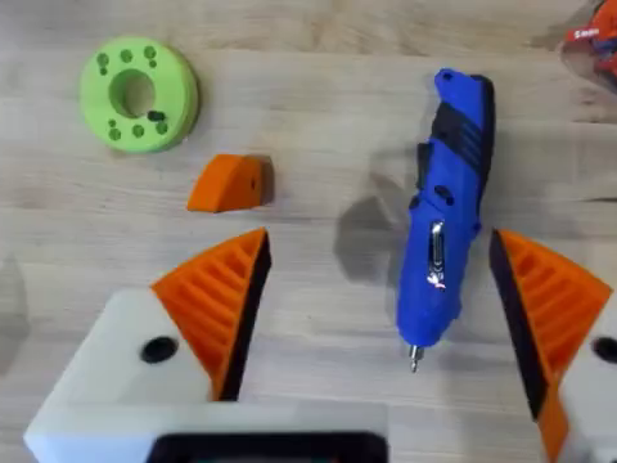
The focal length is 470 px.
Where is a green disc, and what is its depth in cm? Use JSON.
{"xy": [134, 59], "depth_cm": 35.9}
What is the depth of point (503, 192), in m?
0.373
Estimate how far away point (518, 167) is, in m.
0.370
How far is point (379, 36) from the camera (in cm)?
36.7
